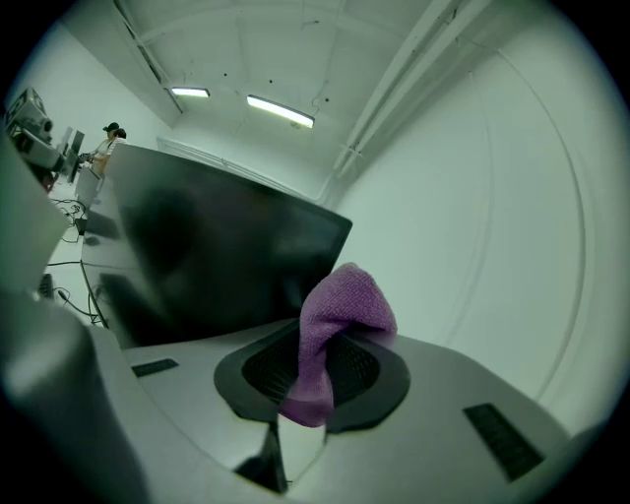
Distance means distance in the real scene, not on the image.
How far apart, point to point, are the spot at pixel (379, 167) and the spot at pixel (337, 195)?
5.8 ft.

How far is the spot at pixel (324, 116) from me, looking through this camera?
7.1 ft.

From where this photo was taken, how far away is the spot at pixel (279, 150)?
10.5 ft.

What's the z-distance of the spot at pixel (394, 159) from the camera?
4.4 ft.

